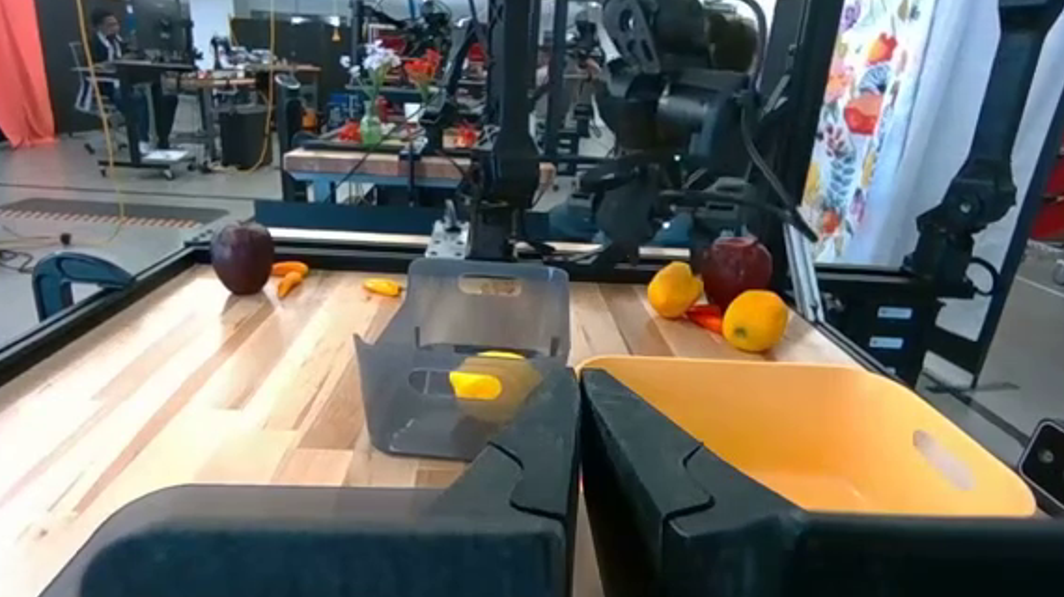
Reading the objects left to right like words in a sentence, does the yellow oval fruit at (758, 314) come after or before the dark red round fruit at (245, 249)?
after

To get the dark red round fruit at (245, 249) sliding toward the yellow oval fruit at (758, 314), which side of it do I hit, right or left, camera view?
left

